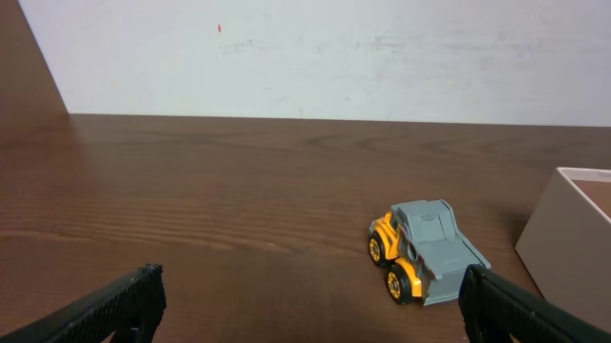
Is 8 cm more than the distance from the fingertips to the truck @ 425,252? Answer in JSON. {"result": false}
